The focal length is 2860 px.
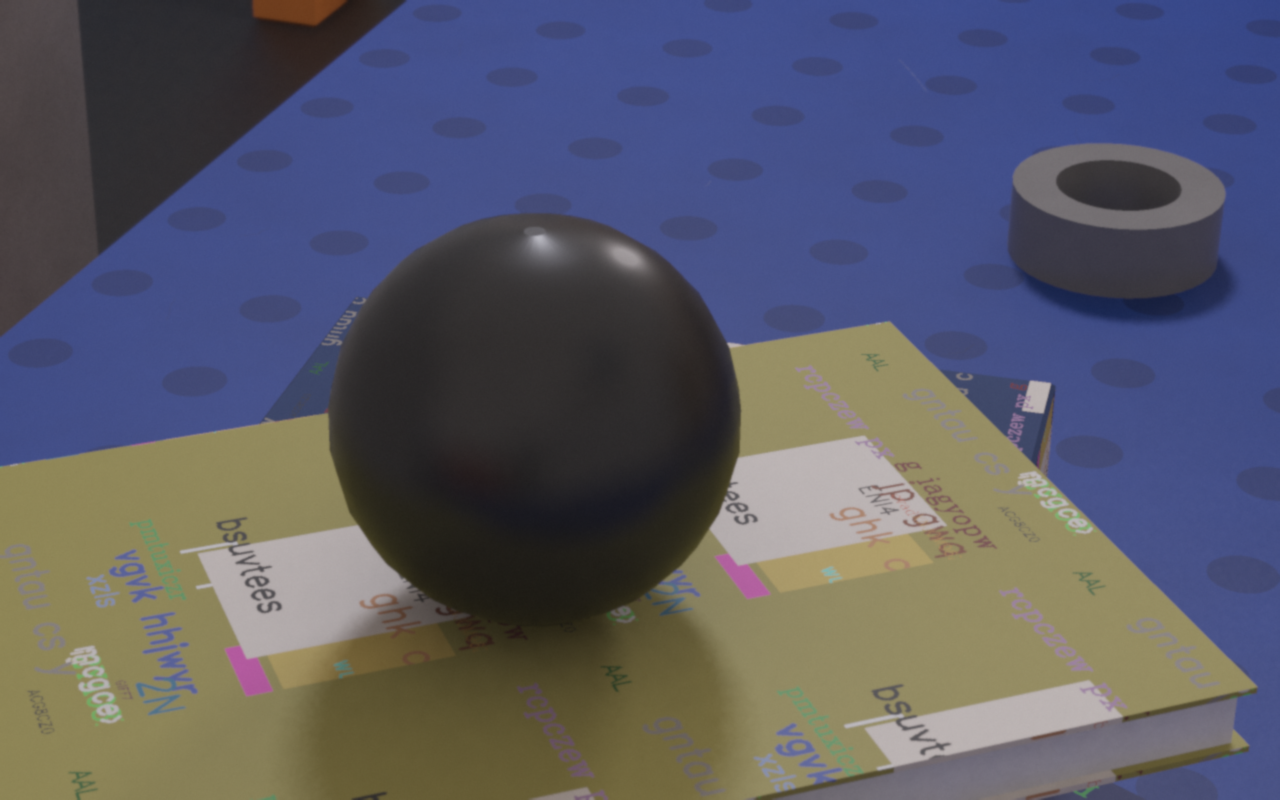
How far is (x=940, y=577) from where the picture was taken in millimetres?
413

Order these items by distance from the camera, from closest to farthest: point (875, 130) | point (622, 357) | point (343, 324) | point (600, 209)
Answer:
point (622, 357)
point (343, 324)
point (600, 209)
point (875, 130)

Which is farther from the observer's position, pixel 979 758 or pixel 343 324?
pixel 343 324

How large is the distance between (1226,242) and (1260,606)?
0.179 m

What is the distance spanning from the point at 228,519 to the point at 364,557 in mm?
23

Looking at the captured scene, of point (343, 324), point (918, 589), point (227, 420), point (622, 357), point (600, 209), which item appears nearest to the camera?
point (622, 357)

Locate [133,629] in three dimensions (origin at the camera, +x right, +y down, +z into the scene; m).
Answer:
(-0.070, 0.032, 0.398)

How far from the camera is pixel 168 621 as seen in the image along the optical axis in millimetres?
400

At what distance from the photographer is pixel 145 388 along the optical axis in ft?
2.193

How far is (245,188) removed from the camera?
2.523 feet

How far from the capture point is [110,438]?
647 millimetres

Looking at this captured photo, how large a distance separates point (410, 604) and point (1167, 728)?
10.6cm

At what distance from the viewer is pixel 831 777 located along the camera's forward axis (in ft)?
1.213

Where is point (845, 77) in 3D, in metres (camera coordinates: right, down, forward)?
(0.061, -0.095, 0.846)

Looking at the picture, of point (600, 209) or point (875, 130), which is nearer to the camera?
point (600, 209)

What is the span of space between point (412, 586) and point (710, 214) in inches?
14.23

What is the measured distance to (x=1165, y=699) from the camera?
387 mm

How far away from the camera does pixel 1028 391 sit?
19.17 inches

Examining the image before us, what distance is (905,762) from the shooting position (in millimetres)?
373

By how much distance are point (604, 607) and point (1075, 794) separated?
14.3 centimetres

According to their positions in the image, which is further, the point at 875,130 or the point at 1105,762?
the point at 875,130

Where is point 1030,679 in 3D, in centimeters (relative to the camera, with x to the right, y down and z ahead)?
(5.3, 3.8, 39.0)
